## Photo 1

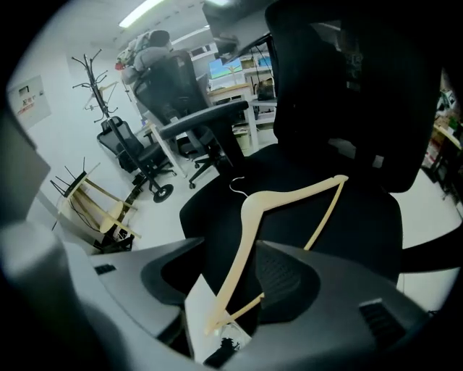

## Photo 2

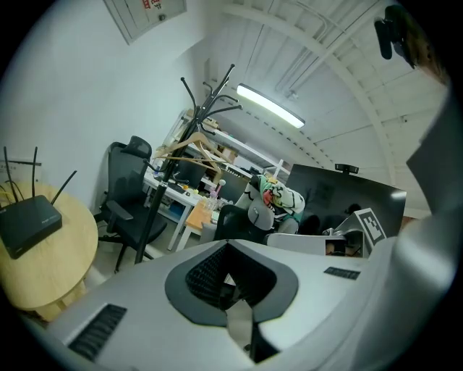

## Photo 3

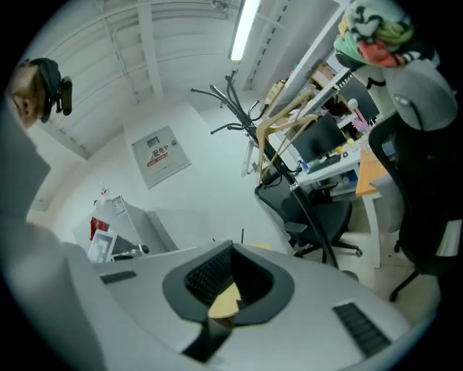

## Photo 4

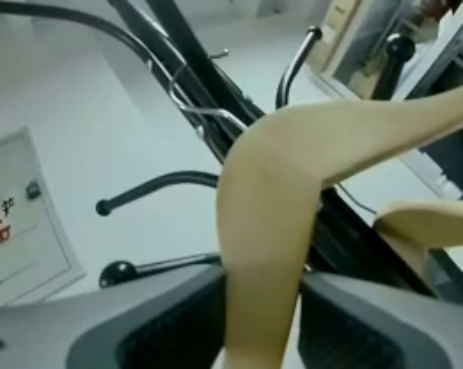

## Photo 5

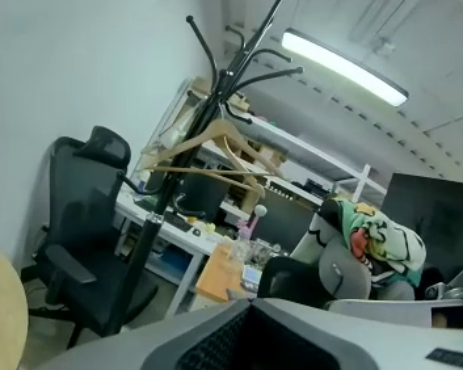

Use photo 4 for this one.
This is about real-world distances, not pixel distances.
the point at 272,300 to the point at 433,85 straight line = 215 cm
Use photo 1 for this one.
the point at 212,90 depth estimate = 72 cm
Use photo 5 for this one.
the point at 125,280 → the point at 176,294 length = 80 cm
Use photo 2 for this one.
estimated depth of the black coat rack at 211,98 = 54 cm
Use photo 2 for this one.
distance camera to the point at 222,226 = 65 cm
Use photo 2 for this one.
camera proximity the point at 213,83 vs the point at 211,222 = the point at 211,222
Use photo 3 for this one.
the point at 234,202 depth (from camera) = 106 cm
